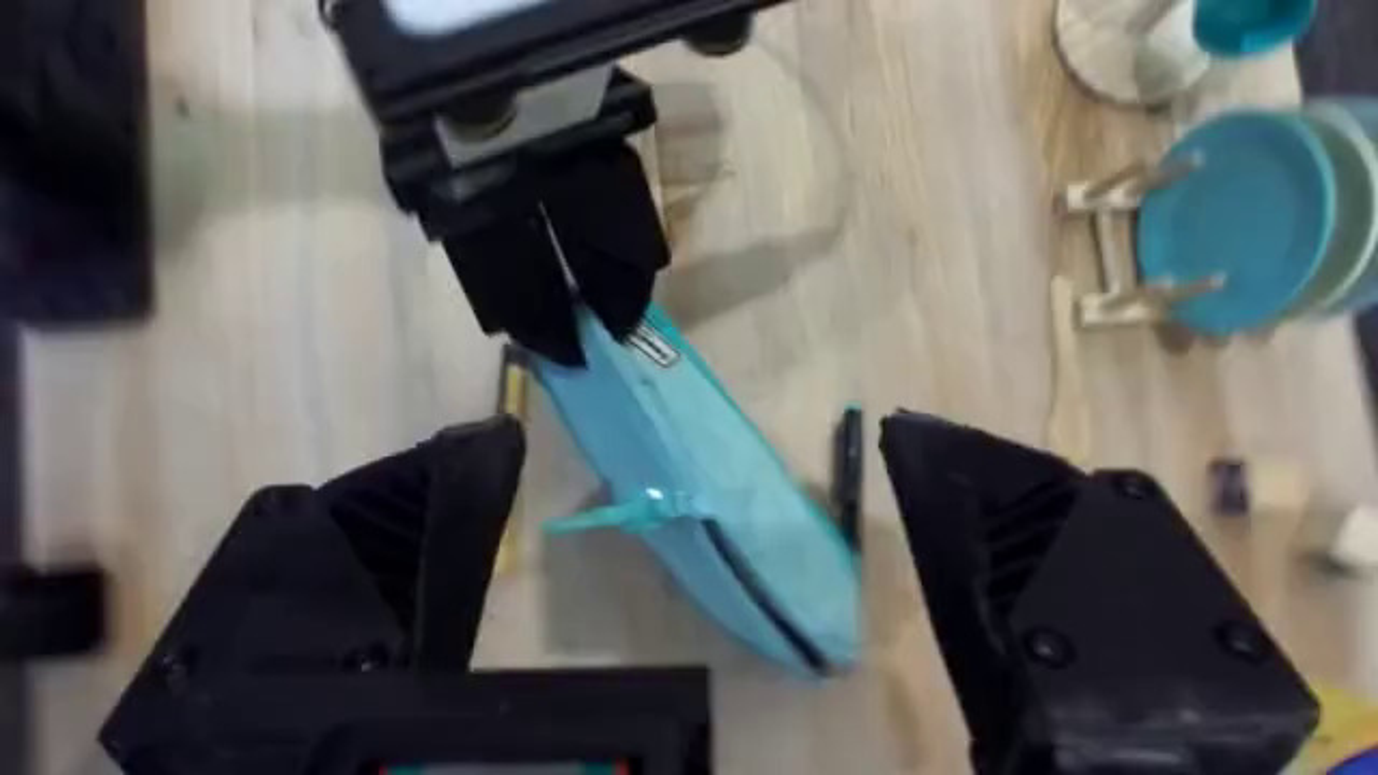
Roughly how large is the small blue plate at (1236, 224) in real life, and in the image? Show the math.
Physical size ~ 11.1 cm
Edge pixels: (1184, 323), (1292, 118)
Size in the image = sqrt((1292 - 1184)**2 + (323 - 118)**2) = 232 px
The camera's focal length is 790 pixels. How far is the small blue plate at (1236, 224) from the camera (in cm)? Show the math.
Depth = focal length * physical size / size in the image = 790 * 11.1 / 232 = 37.8 cm
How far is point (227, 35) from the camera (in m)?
0.458
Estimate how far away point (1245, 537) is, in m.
0.455
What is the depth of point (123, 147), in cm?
43.4
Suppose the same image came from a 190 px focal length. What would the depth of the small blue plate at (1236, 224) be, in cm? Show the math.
Depth = focal length * physical size / size in the image = 190 * 11.1 / 232 = 9.1 cm
